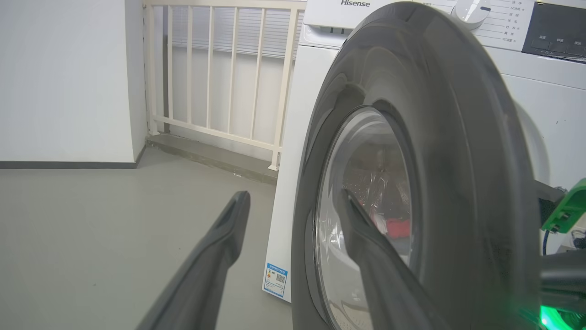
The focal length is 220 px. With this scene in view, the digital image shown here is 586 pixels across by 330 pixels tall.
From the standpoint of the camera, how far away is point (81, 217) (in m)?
0.919

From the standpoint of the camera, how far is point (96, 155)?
1.377 meters

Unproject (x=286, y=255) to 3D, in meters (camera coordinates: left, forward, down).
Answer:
(0.022, 0.633, 0.224)

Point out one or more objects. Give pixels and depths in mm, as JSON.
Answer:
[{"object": "white wall", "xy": [64, 78], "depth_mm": 1184}, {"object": "cream railing", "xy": [211, 83], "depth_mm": 1462}]

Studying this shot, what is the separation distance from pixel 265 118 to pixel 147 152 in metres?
0.989

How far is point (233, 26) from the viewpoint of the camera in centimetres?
131.2

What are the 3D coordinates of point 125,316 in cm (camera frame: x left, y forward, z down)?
(45.8, 57.8, 37.6)

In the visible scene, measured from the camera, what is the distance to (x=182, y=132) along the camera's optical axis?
174.4cm

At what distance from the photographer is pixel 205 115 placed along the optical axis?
5.154 feet

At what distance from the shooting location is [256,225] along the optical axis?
3.447 ft

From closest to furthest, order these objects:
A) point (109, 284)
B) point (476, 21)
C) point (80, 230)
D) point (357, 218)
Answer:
1. point (357, 218)
2. point (476, 21)
3. point (109, 284)
4. point (80, 230)

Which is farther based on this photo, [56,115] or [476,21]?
[56,115]

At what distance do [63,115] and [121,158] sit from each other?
0.385 m

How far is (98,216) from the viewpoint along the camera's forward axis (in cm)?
94.8

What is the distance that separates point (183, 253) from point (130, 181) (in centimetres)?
76.0

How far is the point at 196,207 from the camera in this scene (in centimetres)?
111.8

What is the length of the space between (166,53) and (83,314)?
5.120 feet
